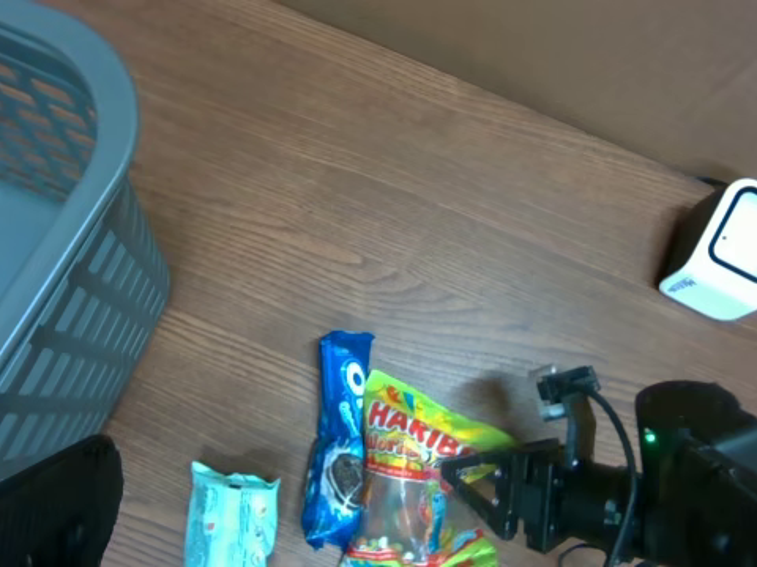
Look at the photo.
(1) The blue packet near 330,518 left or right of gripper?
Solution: Left.
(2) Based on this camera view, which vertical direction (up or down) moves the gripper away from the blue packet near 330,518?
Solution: Up.
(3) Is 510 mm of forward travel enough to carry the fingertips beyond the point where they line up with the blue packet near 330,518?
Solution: Yes.
